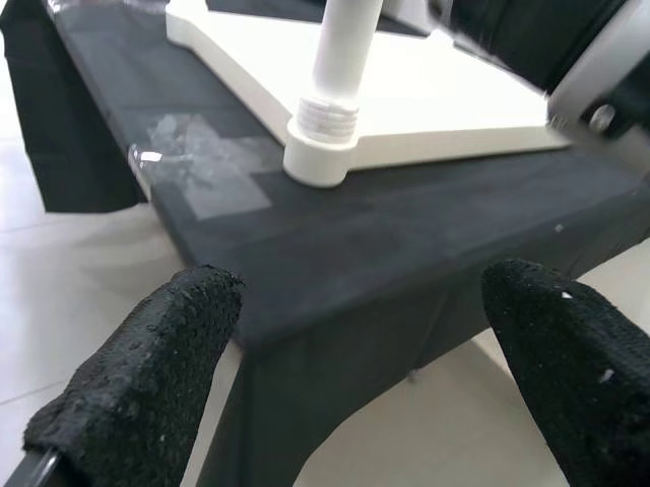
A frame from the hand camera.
Looking at this photo, is the point at <229, 323> or the point at <528, 196> farther from where the picture was taken? The point at <528, 196> is further away.
The point at <554, 377> closer than the point at <490, 269>? (yes/no) Yes
How far apart, point to point, are the point at <205, 315> and the point at <528, 196>? Roughly 14.8in in a straight line.
From where this photo was taken, how far away is the point at <444, 208>? Its depth is about 12.8in.
Please determine how far apart the point at <229, 323> and the point at <444, 208> are. My estimate is 10.3in.
Which object lies further away from the lens, the point at <205, 315> or the point at <504, 248>? That would be the point at <504, 248>.
